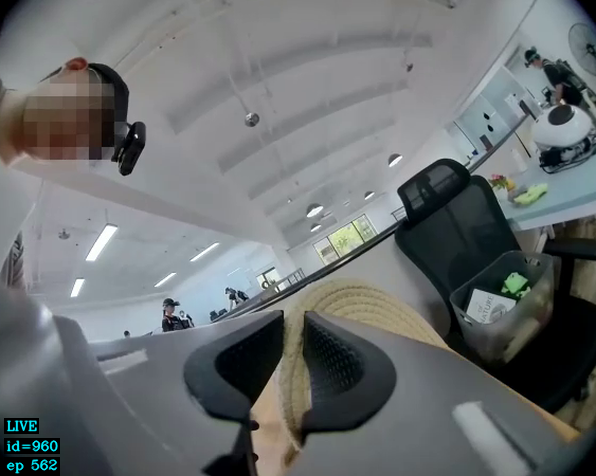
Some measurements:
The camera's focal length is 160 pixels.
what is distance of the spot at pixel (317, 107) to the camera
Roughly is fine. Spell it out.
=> Ten feet.
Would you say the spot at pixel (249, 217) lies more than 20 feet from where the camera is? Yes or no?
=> No.
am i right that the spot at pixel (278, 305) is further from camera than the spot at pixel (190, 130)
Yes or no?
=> No.
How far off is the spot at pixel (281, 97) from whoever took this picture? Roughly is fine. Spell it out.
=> Eight feet.
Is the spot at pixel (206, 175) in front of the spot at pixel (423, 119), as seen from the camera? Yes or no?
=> Yes.
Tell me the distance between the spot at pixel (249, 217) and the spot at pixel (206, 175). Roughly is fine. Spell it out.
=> Five feet.
